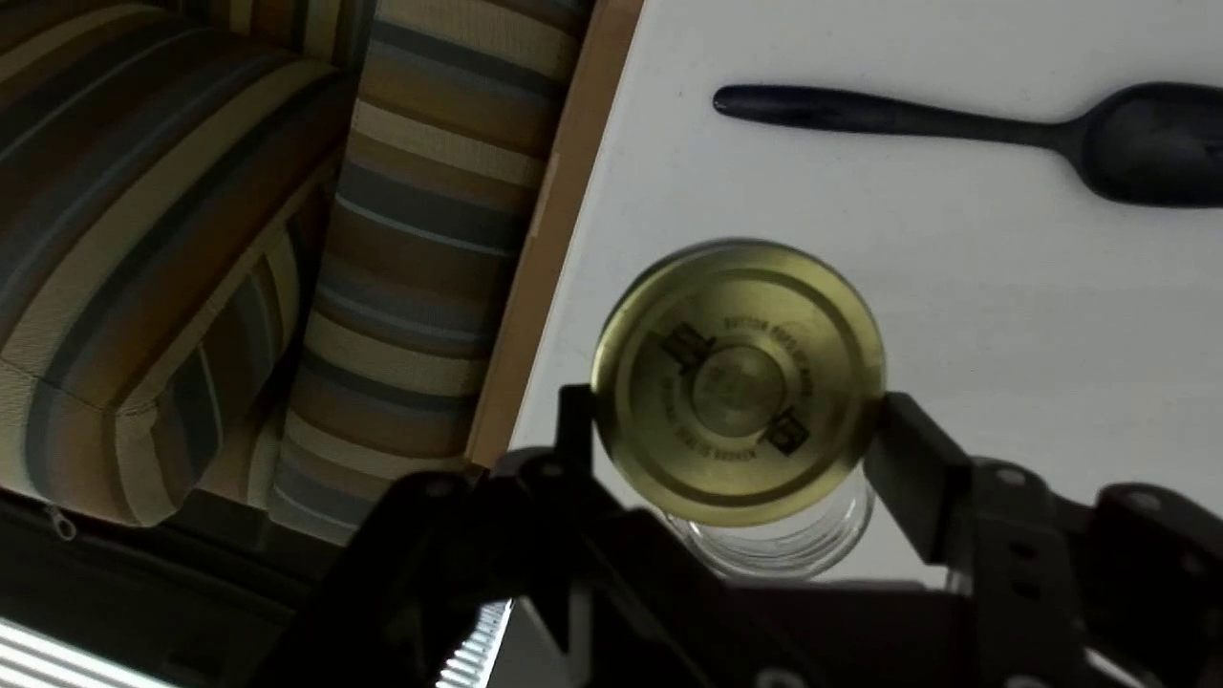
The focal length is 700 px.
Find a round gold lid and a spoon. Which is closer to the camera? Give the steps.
Round gold lid: at (737, 383), depth ≈ 15.8 cm
Spoon: at (1140, 146), depth ≈ 31.5 cm
Compare the depths: 15.8 < 31.5
Closer to the camera: round gold lid
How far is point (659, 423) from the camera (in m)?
0.161
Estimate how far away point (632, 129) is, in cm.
34.3
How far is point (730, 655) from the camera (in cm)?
7.2
